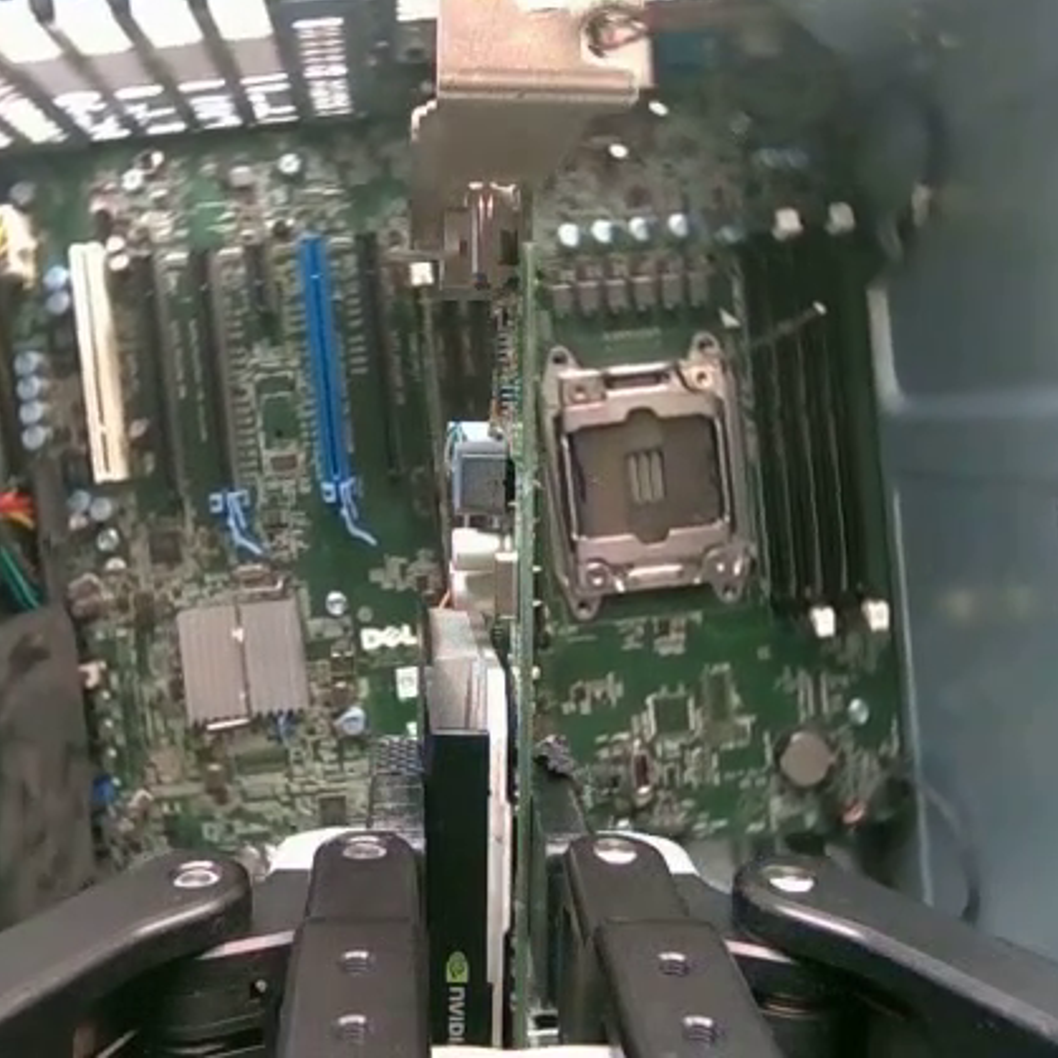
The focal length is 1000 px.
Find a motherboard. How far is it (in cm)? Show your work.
Location: (609, 450)
Edge pixels: (53, 556), (868, 414)
Apparent size = √((868 - 53)² + (556 - 414)²) = 827 px
Real size ≈ 31.0 cm
Distance = focal length × real size / apparent size = 1000 × 31.0 / 827 = 37.5 cm
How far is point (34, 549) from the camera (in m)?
0.35
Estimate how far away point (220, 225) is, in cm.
37.2
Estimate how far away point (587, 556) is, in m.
0.37
